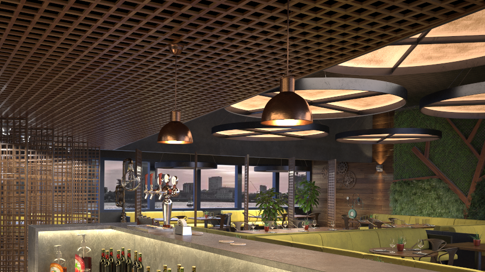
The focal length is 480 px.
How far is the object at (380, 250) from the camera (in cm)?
759.7
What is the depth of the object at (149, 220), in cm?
398.8
